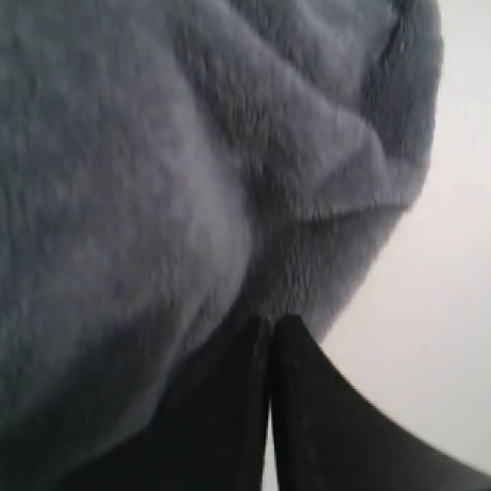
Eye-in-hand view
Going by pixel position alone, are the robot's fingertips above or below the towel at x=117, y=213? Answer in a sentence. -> In the photo, the robot's fingertips are below the towel at x=117, y=213.
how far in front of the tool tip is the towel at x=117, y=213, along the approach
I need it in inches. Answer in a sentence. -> The gripper's remaining advance to be level with the towel at x=117, y=213 is 1.1 inches.
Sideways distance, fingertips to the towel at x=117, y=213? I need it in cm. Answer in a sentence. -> The lateral shift required before the jaws line up with the towel at x=117, y=213 is 3.9 centimetres to the left.
